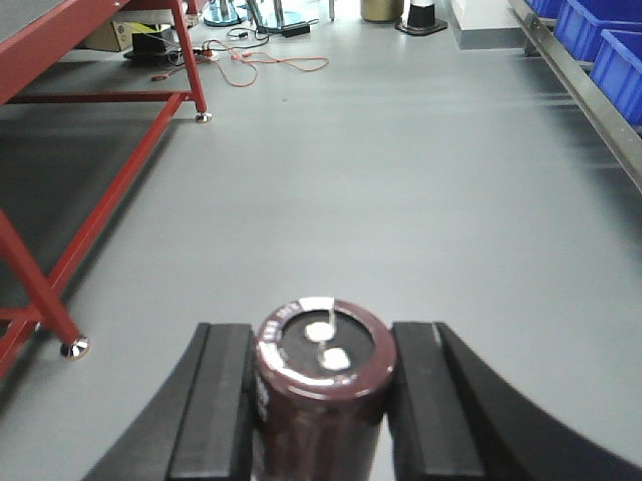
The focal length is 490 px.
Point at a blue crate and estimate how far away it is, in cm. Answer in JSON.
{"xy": [583, 19], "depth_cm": 179.0}
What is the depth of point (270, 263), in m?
1.60
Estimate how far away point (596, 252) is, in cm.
156.0
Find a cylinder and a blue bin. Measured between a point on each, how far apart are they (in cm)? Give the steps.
Cylinder: at (326, 355), depth: about 11.4 cm
Blue bin: at (616, 74), depth: about 153.0 cm
Difference across the image: about 103.6 cm
Depth difference = 153.0 - 11.4 = 141.6 cm
Total distance = sqrt(difference across the image^2 + depth difference^2) = sqrt(103.6^2 + 141.6^2) = 175.5 cm
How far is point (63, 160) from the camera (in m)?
2.15
